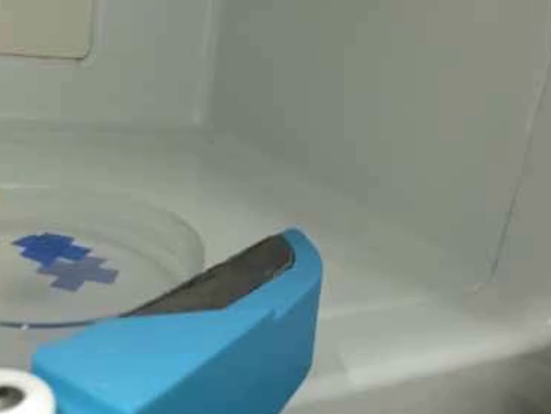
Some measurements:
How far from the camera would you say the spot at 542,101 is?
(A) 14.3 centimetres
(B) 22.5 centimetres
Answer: (B) 22.5 centimetres
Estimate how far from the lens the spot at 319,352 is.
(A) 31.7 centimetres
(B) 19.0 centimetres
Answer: (B) 19.0 centimetres
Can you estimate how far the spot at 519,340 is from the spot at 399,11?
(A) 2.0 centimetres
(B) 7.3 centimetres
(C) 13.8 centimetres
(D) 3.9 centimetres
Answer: (C) 13.8 centimetres
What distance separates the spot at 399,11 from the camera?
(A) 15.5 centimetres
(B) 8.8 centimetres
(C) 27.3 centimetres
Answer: (C) 27.3 centimetres
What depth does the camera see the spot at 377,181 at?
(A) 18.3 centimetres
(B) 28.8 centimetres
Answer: (B) 28.8 centimetres
